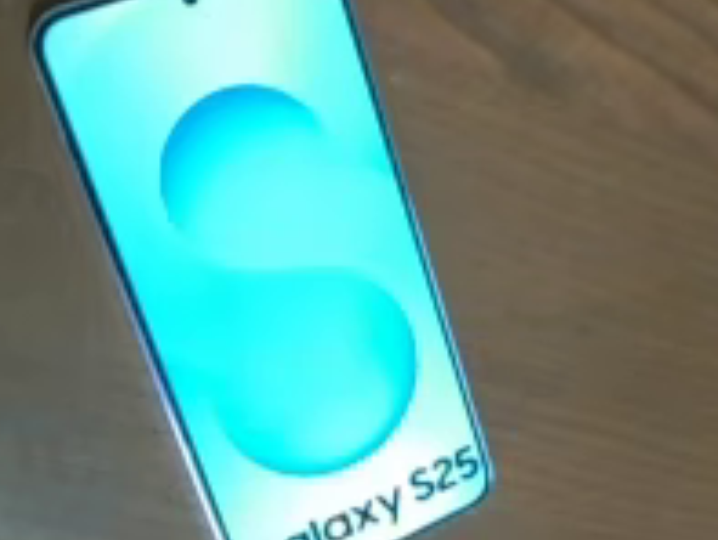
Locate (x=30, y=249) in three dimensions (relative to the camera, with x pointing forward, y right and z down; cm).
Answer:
(26.2, -6.9, -0.4)

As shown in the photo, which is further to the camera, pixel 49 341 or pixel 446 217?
pixel 446 217

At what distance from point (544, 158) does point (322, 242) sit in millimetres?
68

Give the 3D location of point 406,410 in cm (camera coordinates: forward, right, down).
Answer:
(29.1, 1.2, 3.5)

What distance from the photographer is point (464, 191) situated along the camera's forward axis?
0.980 feet

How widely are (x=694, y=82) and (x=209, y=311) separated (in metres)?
0.149

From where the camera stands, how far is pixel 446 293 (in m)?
0.301

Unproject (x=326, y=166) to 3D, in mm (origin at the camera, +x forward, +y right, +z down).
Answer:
(274, -7, -24)

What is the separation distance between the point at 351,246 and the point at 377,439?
4.8 centimetres

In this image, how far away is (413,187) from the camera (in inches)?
11.56

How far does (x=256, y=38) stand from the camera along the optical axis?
10.42 inches

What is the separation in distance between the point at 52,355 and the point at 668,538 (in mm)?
184

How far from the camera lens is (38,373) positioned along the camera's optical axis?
0.266m

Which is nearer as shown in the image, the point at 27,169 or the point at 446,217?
the point at 27,169

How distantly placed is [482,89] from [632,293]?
7.3cm

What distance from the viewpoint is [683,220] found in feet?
1.069

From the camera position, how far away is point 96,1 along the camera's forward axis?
25.4 cm

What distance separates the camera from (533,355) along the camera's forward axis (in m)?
0.314

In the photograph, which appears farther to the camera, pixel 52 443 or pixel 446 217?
pixel 446 217

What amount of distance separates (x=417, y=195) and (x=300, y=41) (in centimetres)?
5.0

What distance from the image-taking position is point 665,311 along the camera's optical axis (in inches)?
12.92
